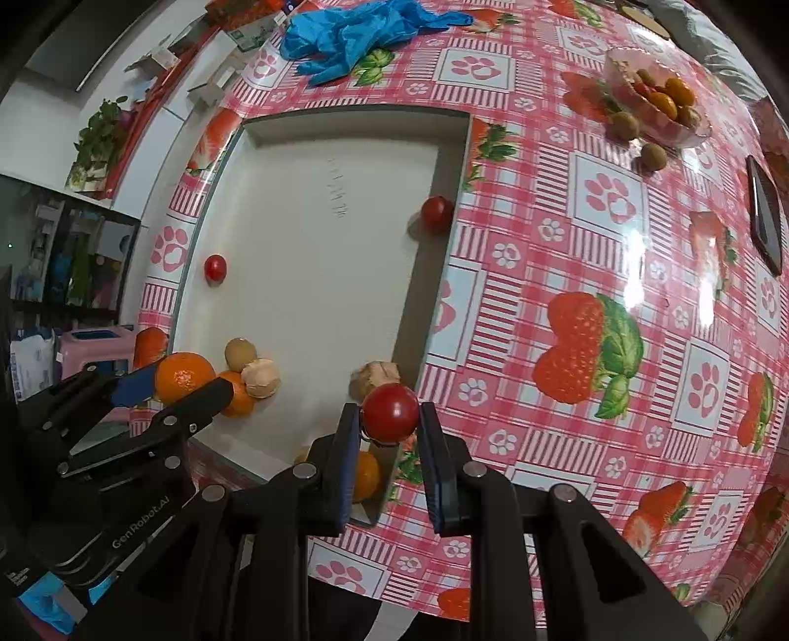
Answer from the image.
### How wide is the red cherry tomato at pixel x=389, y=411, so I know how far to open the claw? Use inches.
Approximately 0.8 in.

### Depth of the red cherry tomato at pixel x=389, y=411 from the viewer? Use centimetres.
Approximately 10.8 cm.

